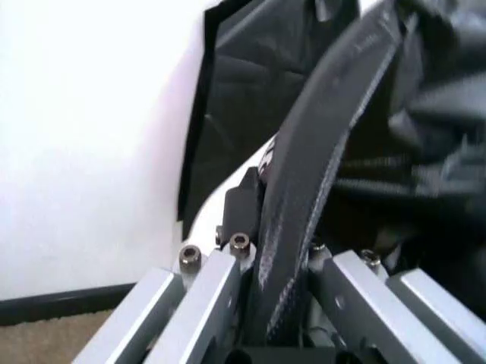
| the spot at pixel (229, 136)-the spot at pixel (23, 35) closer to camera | The spot at pixel (23, 35). |
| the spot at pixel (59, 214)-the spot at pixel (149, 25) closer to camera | The spot at pixel (149, 25). |
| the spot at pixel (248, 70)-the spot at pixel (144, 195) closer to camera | The spot at pixel (248, 70). |
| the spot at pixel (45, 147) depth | 31cm. |
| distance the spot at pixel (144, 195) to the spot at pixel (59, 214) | 12cm. |
